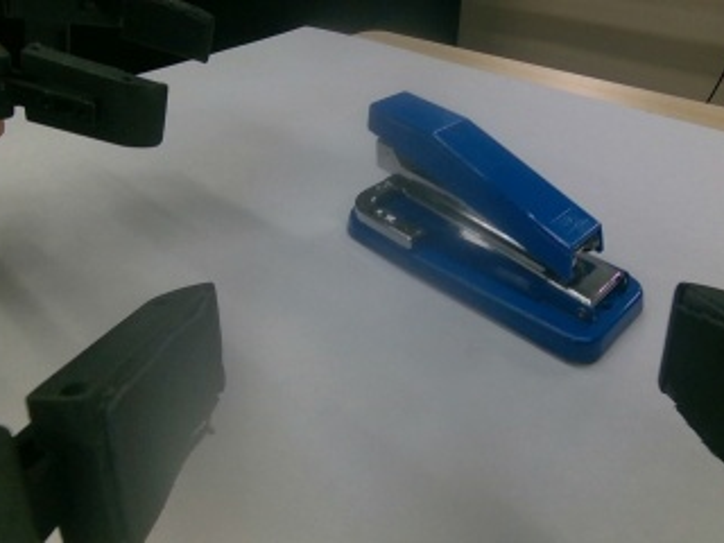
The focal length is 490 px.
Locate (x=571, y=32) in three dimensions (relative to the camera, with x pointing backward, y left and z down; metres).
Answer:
(-1.347, -0.594, -0.677)

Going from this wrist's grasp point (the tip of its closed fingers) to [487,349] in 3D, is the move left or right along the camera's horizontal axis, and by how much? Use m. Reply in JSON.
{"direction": "right", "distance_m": 0.030}

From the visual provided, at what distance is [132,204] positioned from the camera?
0.287 m

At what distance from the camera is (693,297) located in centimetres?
7.3

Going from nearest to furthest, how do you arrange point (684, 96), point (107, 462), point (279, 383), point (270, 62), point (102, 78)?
point (107, 462), point (102, 78), point (279, 383), point (270, 62), point (684, 96)

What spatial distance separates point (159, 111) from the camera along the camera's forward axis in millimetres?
166

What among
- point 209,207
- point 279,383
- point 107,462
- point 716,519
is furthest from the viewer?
point 209,207

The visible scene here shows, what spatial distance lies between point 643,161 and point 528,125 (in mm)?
79

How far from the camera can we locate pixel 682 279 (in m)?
0.199

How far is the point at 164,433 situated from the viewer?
75mm

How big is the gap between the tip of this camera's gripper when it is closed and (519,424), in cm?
7.1

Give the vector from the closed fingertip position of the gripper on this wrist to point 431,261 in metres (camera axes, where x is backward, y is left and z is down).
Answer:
(-0.095, -0.013, -0.011)

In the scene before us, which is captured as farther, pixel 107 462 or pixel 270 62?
pixel 270 62

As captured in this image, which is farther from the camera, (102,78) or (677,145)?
(677,145)

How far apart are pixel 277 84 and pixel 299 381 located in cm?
32.0

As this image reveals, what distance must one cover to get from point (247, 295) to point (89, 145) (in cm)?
22.1

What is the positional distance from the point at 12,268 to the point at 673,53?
145.4 centimetres

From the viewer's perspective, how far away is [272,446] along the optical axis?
160 mm

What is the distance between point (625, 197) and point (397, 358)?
0.159 meters

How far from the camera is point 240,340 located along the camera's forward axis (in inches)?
7.77

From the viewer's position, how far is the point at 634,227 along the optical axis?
229 mm

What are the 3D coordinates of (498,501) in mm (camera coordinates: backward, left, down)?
(-138, -39, 66)

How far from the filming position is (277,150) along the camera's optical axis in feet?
1.064

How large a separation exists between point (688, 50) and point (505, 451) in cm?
140.9

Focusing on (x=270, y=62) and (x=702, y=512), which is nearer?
(x=702, y=512)

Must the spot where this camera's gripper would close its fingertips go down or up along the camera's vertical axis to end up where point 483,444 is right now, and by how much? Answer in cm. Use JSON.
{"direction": "down", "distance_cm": 4.8}

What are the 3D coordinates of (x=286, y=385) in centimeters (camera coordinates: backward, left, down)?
(-17.8, 2.7, 4.1)
